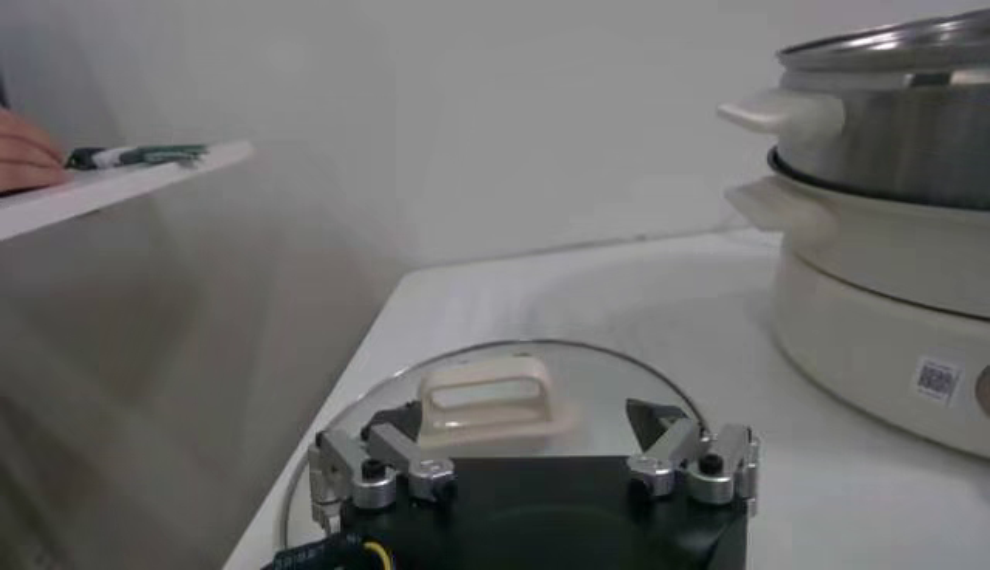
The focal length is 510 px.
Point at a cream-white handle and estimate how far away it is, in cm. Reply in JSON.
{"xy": [795, 115], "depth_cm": 28.2}
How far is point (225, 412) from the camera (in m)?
0.83
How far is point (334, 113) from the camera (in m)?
0.63
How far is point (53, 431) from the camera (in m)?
0.87
